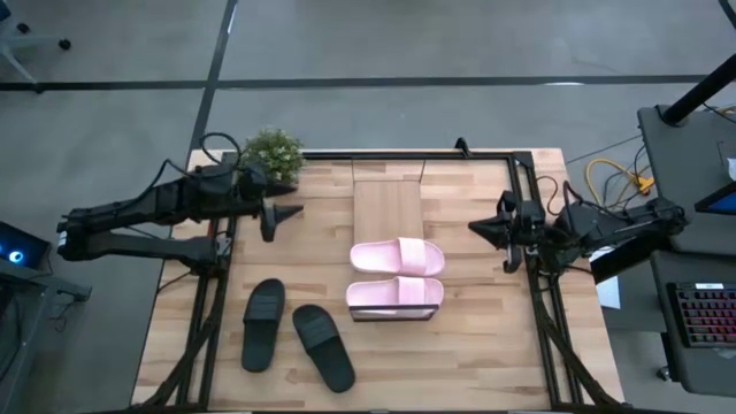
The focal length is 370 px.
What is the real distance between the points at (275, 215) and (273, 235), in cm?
3.9
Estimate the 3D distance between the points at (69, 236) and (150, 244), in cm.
16.3
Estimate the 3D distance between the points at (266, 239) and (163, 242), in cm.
31.7
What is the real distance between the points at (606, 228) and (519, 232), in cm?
18.7
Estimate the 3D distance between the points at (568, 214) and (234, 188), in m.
0.642
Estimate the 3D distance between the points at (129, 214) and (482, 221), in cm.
68.8
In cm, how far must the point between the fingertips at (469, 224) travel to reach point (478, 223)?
1.9
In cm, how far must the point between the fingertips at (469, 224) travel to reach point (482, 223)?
2.6
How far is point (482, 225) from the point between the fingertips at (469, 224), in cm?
2.6
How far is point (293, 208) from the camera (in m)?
0.771
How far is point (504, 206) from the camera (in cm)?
80.9
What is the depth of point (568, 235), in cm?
69.6
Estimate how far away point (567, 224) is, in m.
0.681
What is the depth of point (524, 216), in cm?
70.2
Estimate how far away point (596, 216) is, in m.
0.678
